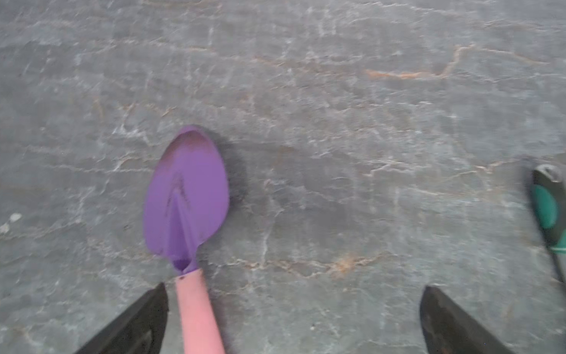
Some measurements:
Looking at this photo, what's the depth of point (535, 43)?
264 millimeters
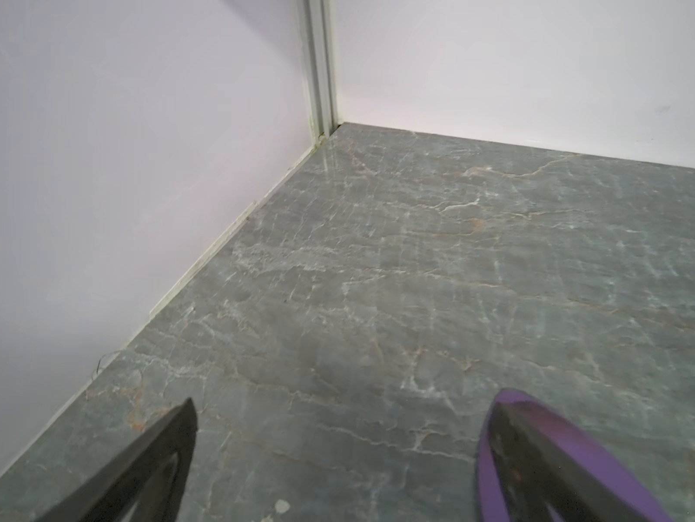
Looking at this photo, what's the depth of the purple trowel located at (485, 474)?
153 millimeters
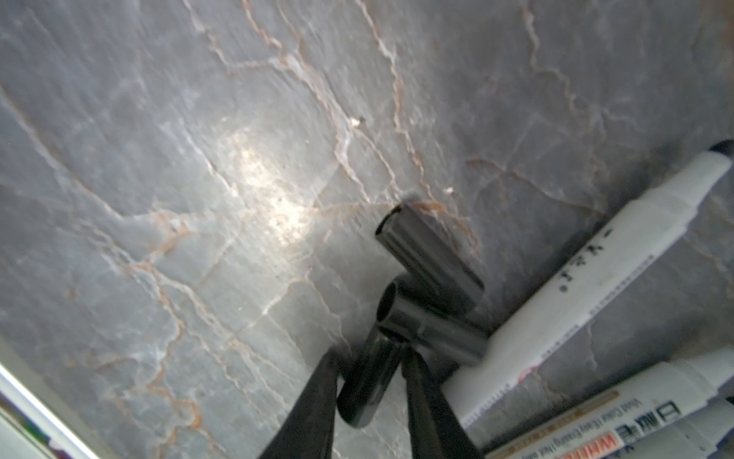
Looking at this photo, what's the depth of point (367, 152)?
75 millimeters
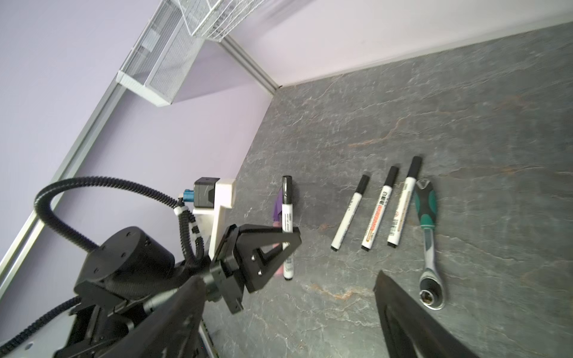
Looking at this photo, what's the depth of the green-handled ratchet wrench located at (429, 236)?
268 millimeters
